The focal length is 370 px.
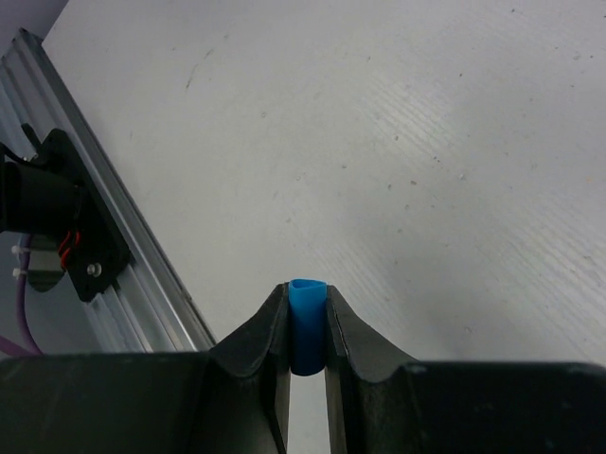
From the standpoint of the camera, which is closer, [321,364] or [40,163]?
[321,364]

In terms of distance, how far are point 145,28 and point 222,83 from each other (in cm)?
13.9

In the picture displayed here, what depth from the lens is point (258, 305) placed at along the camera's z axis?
0.908ft

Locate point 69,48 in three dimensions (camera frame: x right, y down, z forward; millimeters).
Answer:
(-288, -221, 440)

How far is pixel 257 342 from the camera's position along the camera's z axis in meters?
0.087

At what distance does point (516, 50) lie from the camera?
22.1 centimetres

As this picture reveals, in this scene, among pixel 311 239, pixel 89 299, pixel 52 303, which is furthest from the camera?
pixel 52 303

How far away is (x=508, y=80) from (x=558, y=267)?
0.371ft

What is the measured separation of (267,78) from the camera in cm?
30.2

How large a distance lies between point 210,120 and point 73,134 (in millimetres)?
187

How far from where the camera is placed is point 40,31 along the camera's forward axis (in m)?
0.497

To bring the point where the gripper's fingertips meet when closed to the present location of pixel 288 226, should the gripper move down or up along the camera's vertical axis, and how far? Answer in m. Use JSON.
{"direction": "up", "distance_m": 0.023}

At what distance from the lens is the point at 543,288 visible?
199mm

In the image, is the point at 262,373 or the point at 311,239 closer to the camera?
the point at 262,373

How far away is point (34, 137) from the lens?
0.400m

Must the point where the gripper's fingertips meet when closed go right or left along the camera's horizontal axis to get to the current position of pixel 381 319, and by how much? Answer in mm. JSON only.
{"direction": "right", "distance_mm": 46}

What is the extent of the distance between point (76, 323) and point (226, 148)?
0.237m

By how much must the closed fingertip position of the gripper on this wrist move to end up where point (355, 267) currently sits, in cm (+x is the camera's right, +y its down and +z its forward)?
(3.1, 0.5, 9.9)

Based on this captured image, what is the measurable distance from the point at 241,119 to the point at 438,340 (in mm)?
224

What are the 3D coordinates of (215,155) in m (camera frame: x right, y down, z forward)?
(-0.081, -0.066, 0.315)

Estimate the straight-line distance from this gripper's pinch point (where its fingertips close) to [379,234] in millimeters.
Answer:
107

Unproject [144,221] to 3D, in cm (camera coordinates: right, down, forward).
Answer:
(-15.4, -1.0, 34.4)

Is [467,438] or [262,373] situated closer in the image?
[467,438]

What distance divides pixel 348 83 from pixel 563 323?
0.202m

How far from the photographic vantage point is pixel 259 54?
30.9 cm

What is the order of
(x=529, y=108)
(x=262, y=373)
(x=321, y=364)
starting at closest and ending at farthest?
(x=262, y=373) → (x=321, y=364) → (x=529, y=108)

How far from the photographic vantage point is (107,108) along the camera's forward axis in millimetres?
391
